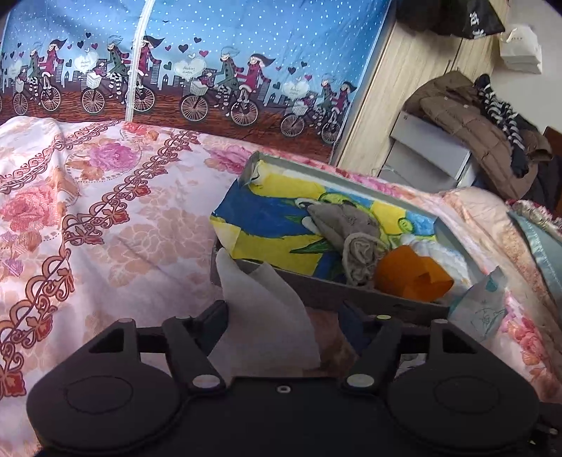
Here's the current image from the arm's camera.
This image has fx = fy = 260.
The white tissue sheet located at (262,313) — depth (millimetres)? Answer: 130 mm
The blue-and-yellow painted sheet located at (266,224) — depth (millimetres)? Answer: 284 mm
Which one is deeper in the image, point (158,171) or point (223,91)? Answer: point (223,91)
